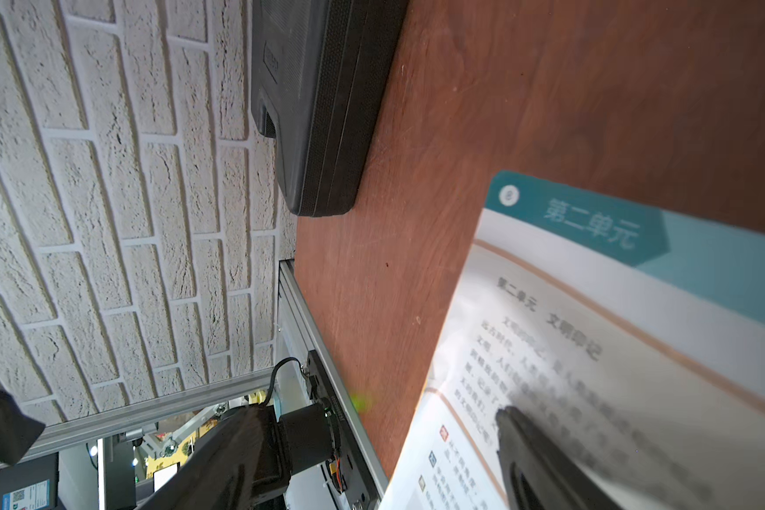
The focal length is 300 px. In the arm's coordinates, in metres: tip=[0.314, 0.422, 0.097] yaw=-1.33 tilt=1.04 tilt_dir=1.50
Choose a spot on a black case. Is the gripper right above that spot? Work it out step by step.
Black case: at (323, 44)
Where the gripper would land: (540, 354)
Offset right in the image ≈ -0.136 m
Offset up in the image ≈ 0.160 m
Image right, in the arm's axes = (cos(yaw), sin(yaw)) = (cos(-1.33), sin(-1.33)) = (0.238, -0.971)
Image up, in the arm's axes = (-sin(yaw), cos(yaw)) = (0.971, 0.238)
Move = offset right × image right + offset up × image up = -0.136 × (0.238, -0.971) + 0.160 × (0.971, 0.238) = (0.123, 0.170) m
Target = tip + move = (0.314, 0.422) + (0.123, 0.170) = (0.437, 0.592) m
Length of the move = √(0.123² + 0.170²) = 0.210 m
Lined up (within 0.02 m)? 0.210 ≥ 0.02, so no
